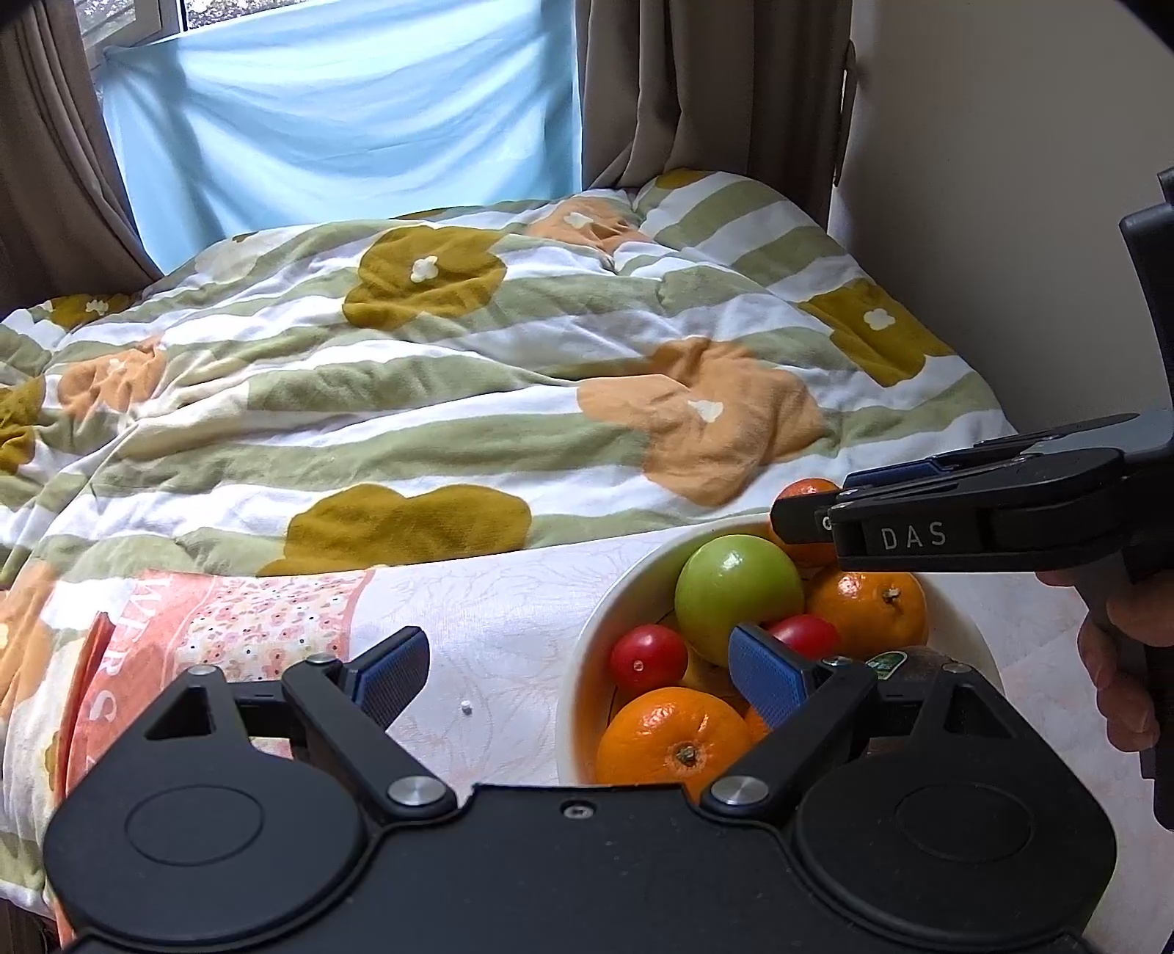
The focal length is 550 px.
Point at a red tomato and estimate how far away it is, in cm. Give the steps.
Location: (650, 657)
Endpoints: (610, 666), (686, 648)
Size in the image = √((686 − 610)² + (666 − 648)²) = 78 px
Real size ≈ 3.1 cm
Distance from the camera = focal length × real size / size in the image = 550 × 3.1 / 78 = 21.9 cm
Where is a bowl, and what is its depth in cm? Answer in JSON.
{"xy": [642, 594], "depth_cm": 22.6}
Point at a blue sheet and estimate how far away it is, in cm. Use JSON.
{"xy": [320, 111], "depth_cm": 90.6}
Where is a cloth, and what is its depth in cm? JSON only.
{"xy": [731, 84], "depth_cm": 81.7}
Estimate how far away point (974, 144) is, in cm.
61.8
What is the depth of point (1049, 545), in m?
0.085
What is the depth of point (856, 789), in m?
0.057
